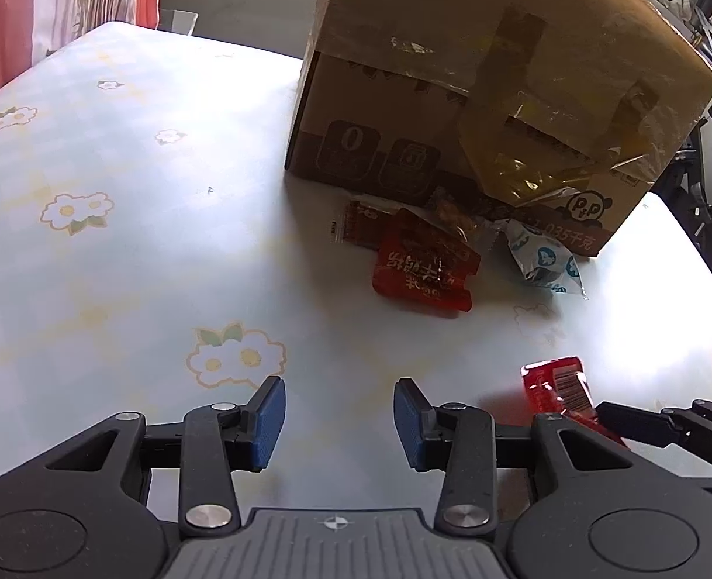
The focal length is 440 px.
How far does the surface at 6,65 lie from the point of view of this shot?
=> 0.312 meters
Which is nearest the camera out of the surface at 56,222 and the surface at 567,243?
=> the surface at 56,222
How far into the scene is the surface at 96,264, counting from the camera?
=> 0.199 meters
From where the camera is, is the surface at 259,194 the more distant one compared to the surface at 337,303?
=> yes
